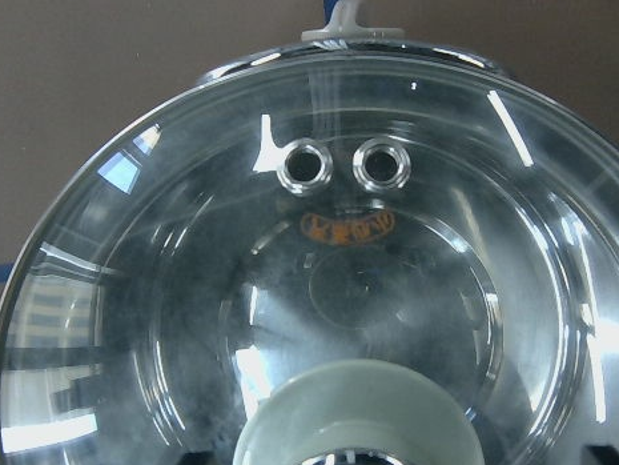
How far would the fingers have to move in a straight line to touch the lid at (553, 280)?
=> roughly 4.0 inches
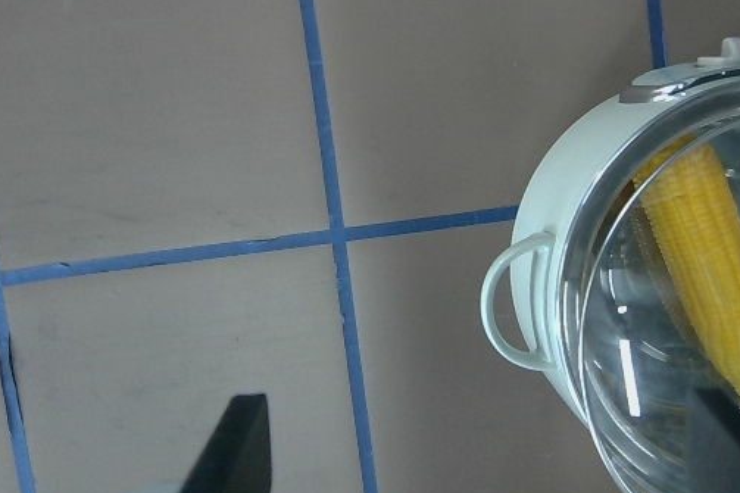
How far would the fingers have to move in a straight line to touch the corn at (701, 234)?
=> roughly 10.9 inches
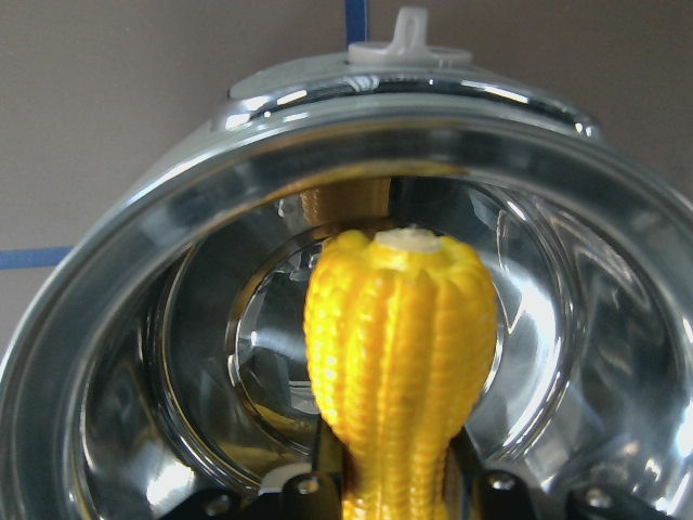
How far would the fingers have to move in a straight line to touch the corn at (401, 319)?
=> roughly 2.4 inches
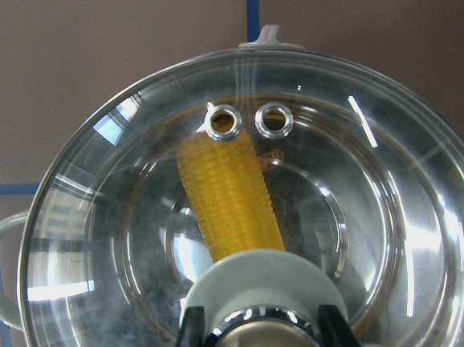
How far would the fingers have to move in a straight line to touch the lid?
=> roughly 5.3 inches
